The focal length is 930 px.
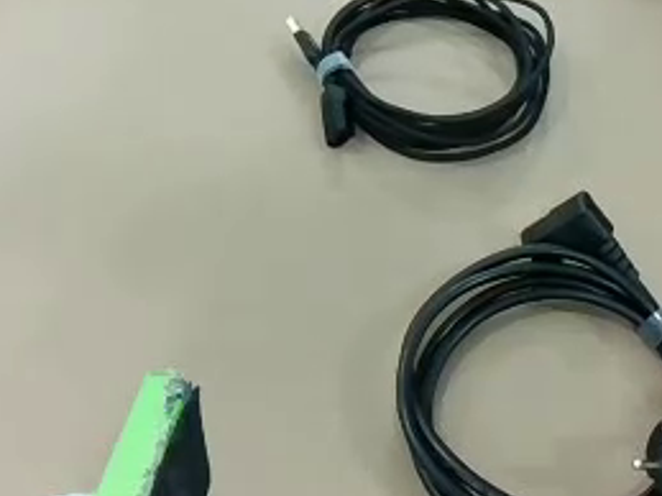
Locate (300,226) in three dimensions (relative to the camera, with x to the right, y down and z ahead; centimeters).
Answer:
(-1.6, -1.1, 47.0)

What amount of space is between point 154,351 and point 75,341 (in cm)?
3.9

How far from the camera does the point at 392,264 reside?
1.503ft

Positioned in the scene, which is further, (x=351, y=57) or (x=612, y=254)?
(x=351, y=57)

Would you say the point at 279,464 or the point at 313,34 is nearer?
the point at 279,464

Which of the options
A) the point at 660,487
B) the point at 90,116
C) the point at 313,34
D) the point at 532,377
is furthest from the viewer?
the point at 313,34

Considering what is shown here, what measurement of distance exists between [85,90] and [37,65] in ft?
0.135

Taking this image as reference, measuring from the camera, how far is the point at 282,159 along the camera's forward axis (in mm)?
495

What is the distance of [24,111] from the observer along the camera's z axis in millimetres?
515

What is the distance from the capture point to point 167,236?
0.465 metres

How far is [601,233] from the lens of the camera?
0.430 meters

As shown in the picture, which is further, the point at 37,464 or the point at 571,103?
the point at 571,103

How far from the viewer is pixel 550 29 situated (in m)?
0.522

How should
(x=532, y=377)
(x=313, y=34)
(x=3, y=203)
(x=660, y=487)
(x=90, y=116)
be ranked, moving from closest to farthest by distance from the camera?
(x=660, y=487), (x=532, y=377), (x=3, y=203), (x=90, y=116), (x=313, y=34)

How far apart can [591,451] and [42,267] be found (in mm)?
279

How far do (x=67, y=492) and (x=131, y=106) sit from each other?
228 millimetres

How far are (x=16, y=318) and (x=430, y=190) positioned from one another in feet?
0.729

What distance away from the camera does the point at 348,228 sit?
47.0 cm

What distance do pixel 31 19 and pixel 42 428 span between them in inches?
11.04

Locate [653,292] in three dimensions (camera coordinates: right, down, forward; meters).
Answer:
(0.162, 0.024, 0.448)

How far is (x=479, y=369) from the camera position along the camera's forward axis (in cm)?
42.3

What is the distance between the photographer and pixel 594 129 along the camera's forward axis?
51.1 centimetres

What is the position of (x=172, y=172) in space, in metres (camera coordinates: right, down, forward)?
(-0.085, -0.039, 0.489)
